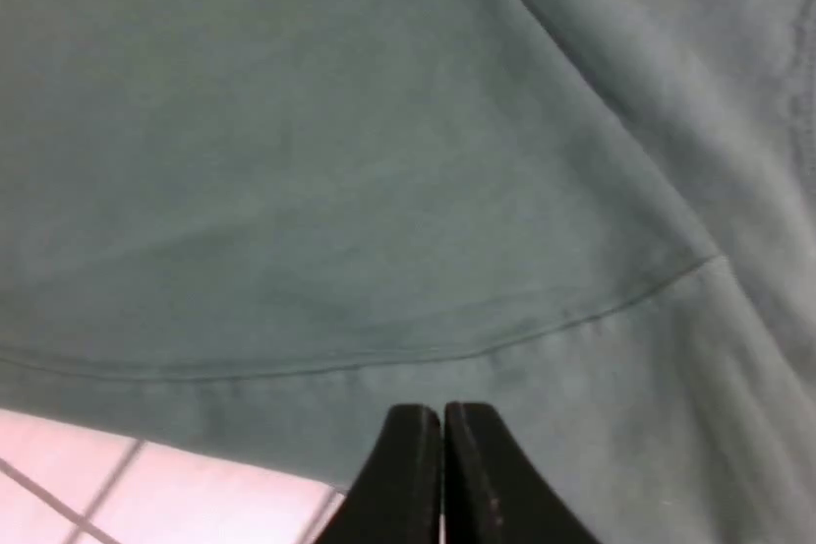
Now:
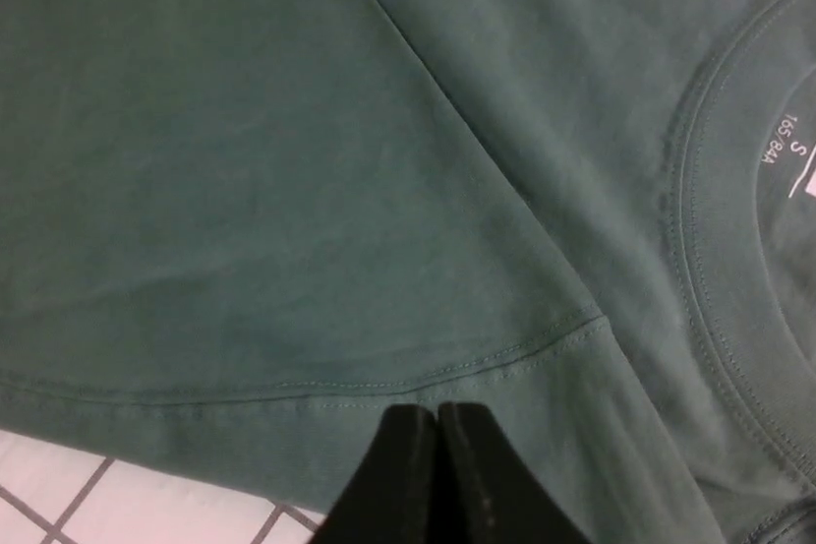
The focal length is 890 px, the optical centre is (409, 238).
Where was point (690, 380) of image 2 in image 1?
out of view
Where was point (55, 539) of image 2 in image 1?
[85, 532]
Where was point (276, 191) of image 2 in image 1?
[311, 121]
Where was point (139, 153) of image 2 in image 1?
[147, 85]
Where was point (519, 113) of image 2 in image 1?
[605, 5]
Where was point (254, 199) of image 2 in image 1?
[285, 132]
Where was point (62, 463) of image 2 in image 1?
[88, 447]
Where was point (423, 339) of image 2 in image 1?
[496, 292]
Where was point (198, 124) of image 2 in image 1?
[214, 45]
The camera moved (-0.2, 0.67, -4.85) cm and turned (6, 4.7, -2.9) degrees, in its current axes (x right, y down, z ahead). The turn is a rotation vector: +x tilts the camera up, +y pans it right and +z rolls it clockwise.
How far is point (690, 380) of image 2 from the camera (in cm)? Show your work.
Match in image 1: out of view, so can't triangulate
Depth ≈ 27.3 cm
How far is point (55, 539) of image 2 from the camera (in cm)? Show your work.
Match in image 1: (85, 532)
Lens distortion: small
Without the rotation = (85, 532) rotated by (-6, -4.7, 2.9) degrees = (-34, 632)
Shift in y = 632 − 539 = 93 px
Pixels from centre = 632 − 238 = 394 px
Depth = (focal length × move down − pixels from centre × move ahead) / shift = (890 × 0.67 − 394 × (-4.85)) / 93 = (596.3 − (-1910.9)) / 93 = 2507.2 / 93 = 27.0 cm
